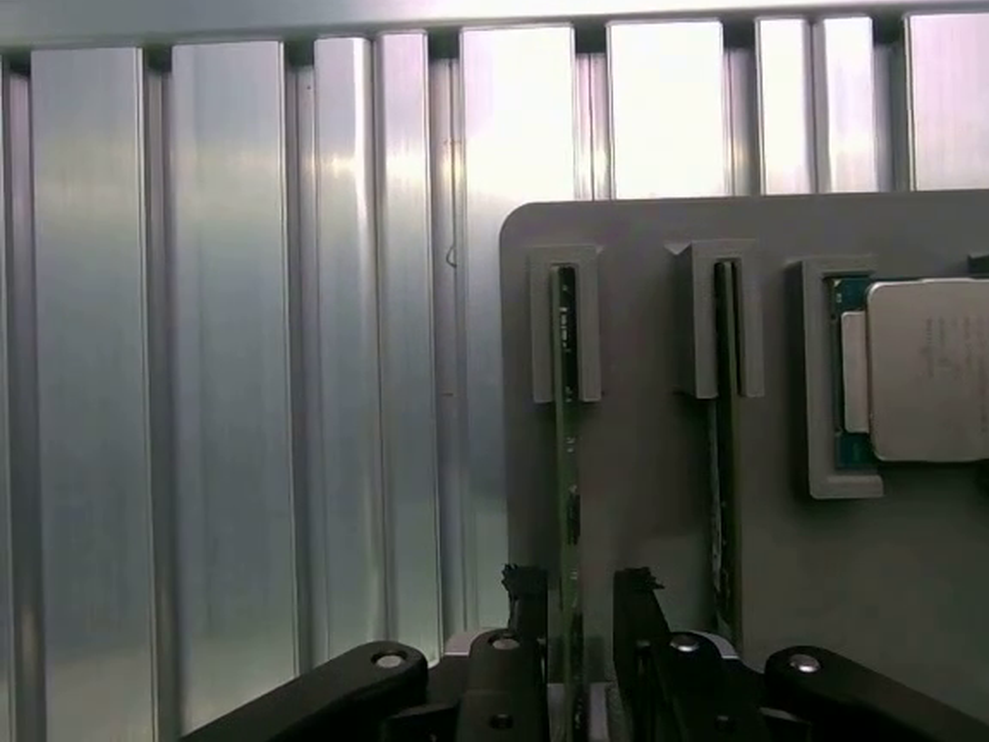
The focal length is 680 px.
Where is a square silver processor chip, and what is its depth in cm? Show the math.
Location: (948, 368)
Endpoints: (947, 280), (954, 460)
Size in the image = √((954 - 947)² + (460 - 280)²) = 180 px
Actual size ≈ 4.2 cm
Distance from the camera = focal length · actual size / size in the image = 680 · 4.2 / 180 = 15.9 cm
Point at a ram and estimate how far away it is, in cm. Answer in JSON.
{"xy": [565, 435], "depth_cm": 15.5}
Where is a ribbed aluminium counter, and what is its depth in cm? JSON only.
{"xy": [225, 349], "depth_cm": 18.4}
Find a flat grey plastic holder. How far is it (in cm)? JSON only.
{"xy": [807, 607], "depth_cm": 17.0}
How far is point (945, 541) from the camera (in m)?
0.169
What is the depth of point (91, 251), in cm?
18.5
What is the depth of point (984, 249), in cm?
17.1
